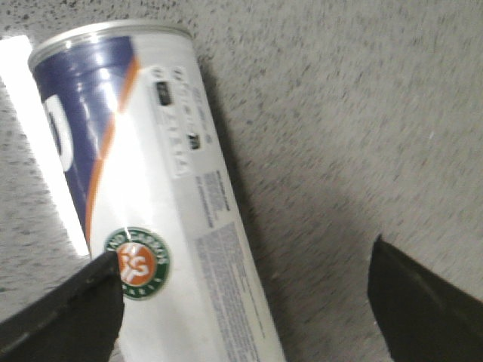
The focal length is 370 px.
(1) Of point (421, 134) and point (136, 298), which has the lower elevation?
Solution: Point (421, 134) is lower.
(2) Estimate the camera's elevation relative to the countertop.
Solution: The camera is at 8.4 inches.
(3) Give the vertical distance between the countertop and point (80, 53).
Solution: It's 2.8 inches up.
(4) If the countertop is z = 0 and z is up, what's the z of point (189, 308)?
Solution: It's 2.9 inches up.
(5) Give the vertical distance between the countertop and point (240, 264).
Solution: Its height is 2.5 inches.
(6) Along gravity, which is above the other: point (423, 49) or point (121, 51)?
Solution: It's point (121, 51).
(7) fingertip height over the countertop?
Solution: The drop is 3.9 inches.
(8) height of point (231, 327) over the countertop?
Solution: Its height is 2.8 inches.
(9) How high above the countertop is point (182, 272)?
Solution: It's 2.9 inches up.
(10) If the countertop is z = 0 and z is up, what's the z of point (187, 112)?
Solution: Its height is 2.7 inches.
